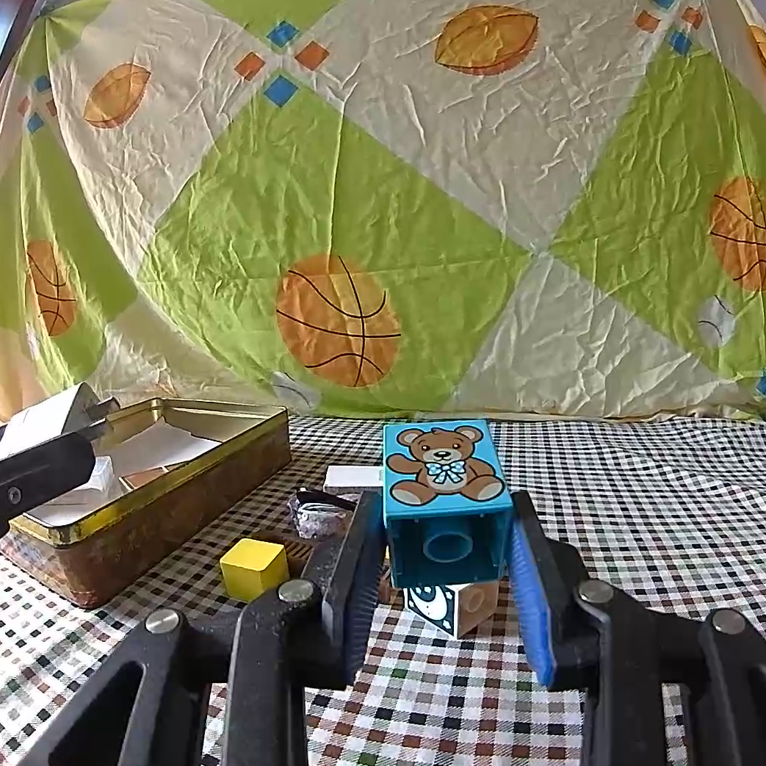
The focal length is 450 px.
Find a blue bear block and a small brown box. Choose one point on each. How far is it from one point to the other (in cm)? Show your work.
Blue bear block: at (446, 497), depth ≈ 10.6 cm
Small brown box: at (87, 560), depth ≈ 17.6 cm
Offset in the image plane ≈ 20.5 cm
Depth offset = 17.6 - 10.6 = 7.0 cm
Straight-line distance = √(offset in the image plane² + depth offset²) = √(20.5² + 7.0²) = 21.7 cm
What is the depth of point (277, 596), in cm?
7.4
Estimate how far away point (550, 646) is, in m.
0.067
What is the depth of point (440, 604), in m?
0.197
